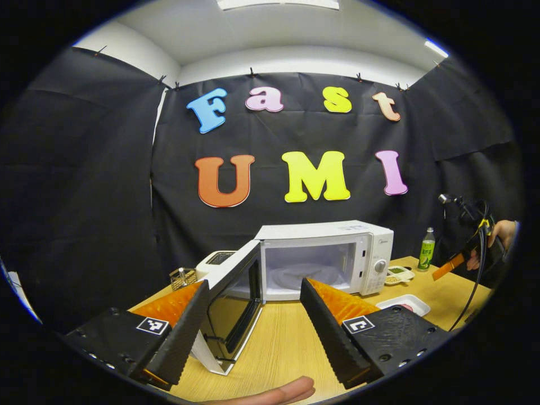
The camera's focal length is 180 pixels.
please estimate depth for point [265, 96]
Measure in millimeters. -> 910 millimeters
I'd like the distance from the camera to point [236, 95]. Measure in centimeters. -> 90.7 centimeters
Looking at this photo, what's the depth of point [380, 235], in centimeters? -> 43.6 centimeters
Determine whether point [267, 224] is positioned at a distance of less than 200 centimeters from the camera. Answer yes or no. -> yes
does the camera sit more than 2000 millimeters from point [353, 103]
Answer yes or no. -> no
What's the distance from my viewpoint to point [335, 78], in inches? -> 35.8 inches
